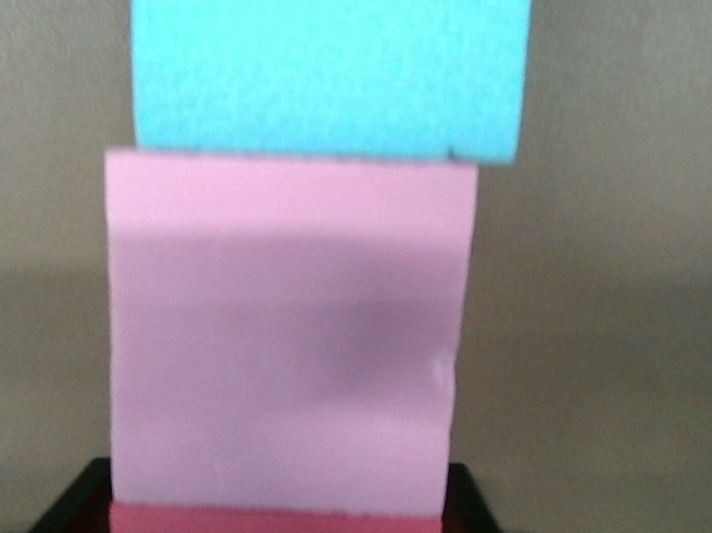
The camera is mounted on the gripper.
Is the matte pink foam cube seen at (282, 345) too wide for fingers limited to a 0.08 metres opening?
No.

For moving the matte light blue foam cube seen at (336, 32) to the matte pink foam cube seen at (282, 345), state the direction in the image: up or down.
Down.

